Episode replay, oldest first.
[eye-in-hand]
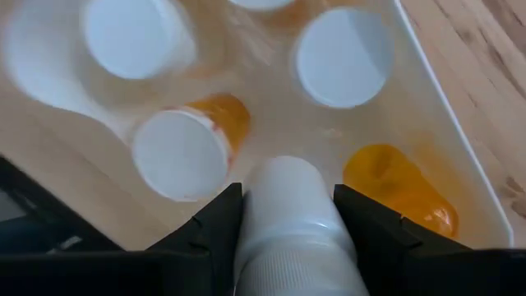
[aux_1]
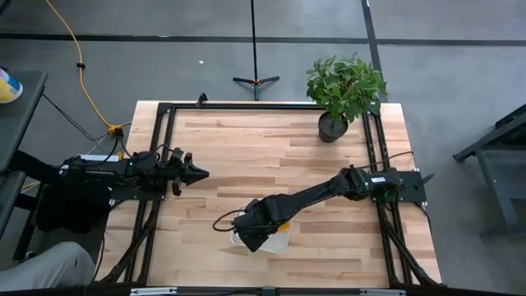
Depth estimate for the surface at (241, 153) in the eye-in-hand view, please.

7.7in

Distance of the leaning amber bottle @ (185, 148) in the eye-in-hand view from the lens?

4.8in

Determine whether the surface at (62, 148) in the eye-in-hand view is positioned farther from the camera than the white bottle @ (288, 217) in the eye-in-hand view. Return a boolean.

true

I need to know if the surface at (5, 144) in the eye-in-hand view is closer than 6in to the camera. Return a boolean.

false

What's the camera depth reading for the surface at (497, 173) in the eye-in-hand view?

7.0in

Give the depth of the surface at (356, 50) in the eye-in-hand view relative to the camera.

3.9in

